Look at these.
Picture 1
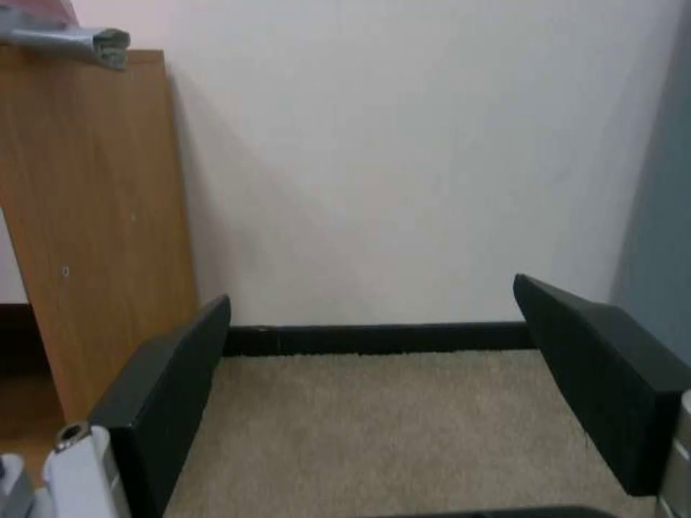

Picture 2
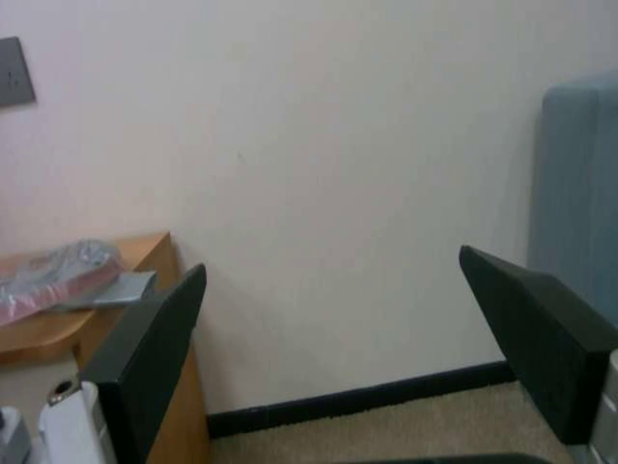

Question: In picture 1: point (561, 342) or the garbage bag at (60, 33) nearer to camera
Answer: point (561, 342)

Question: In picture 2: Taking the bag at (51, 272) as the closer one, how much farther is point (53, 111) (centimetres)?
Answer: approx. 20.4 cm

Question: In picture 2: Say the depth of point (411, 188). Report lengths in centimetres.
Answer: approx. 72.1 cm

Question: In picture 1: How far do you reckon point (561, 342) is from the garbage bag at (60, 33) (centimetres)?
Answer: approx. 39.8 cm

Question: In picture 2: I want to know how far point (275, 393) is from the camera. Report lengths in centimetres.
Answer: approx. 83.2 cm

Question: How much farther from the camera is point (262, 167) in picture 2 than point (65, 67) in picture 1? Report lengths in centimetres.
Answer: 34.1 cm

